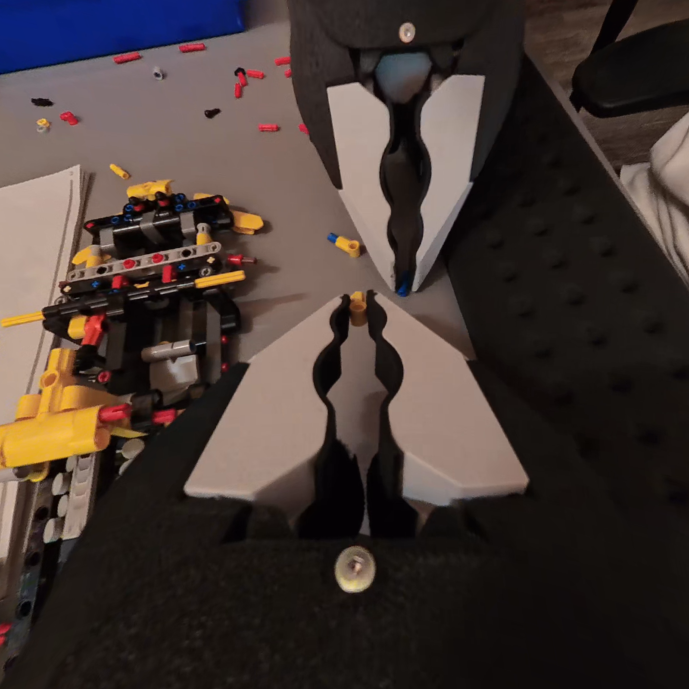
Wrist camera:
Input: Is the point at column 282, row 57 nearer to the point the photo was taken from than the point at column 510, row 117?
1. No
2. Yes
Output: 1. No
Input: Is the point at column 237, row 322 farther from the camera than the point at column 50, row 196?
1. No
2. Yes
Output: 1. No
Input: Which one is more in the foreground, the point at column 670, row 375 or the point at column 316, row 286?
1. the point at column 670, row 375
2. the point at column 316, row 286
Output: 1. the point at column 670, row 375
Input: I need to know if the point at column 366, row 370 is closer than 96mm to the camera.
1. No
2. Yes
Output: 1. No
Input: Based on this photo, what's the distance between the point at column 670, row 375 and the point at column 366, row 370?
1. 292mm
2. 640mm
3. 133mm
Output: 3. 133mm
